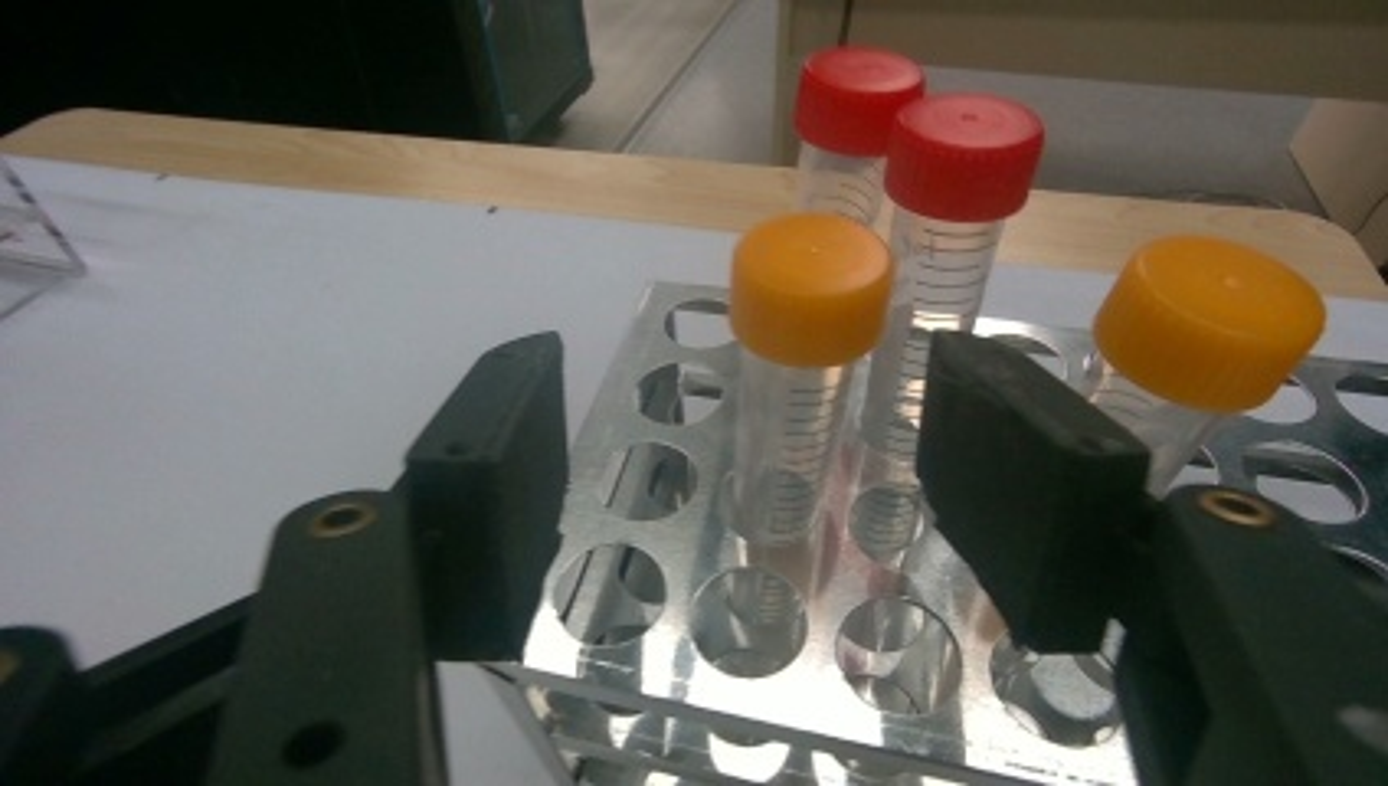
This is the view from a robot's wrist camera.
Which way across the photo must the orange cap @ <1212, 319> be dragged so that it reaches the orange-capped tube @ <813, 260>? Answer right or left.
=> left
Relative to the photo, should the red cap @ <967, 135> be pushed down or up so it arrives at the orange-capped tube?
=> down
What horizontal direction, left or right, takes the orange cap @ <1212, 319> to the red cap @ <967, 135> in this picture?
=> left
